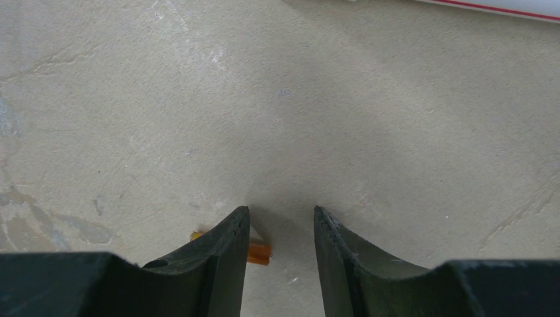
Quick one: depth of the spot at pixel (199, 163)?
approx. 15.2 centimeters
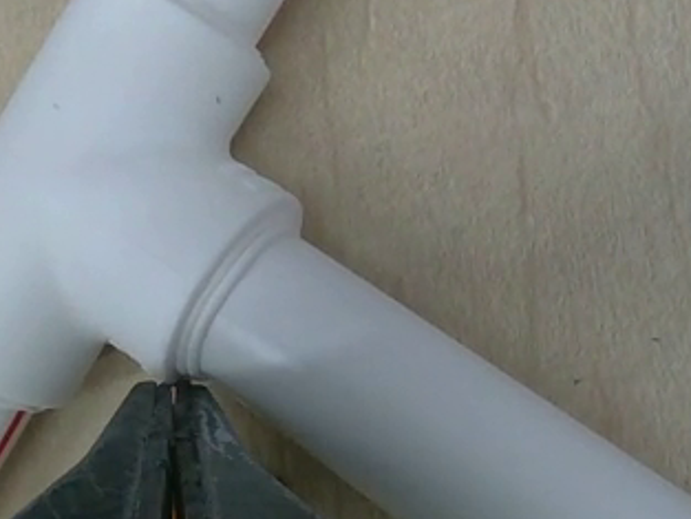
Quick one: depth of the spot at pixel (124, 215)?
approx. 13.5 centimeters
